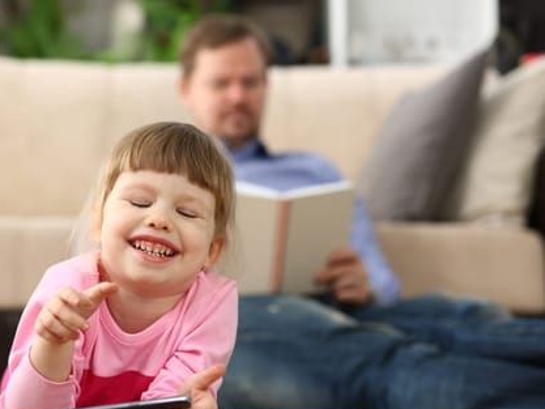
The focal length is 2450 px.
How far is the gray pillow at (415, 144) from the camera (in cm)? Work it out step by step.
Edge pixels: (481, 50), (413, 220)
Real size ≈ 31.1 cm
Size in pixels = √((481 − 413)² + (220 − 50)²) = 183 px
Distance = focal length × real size ÷ size in pixels = 2450 × 31.1 ÷ 183 = 416.4 cm
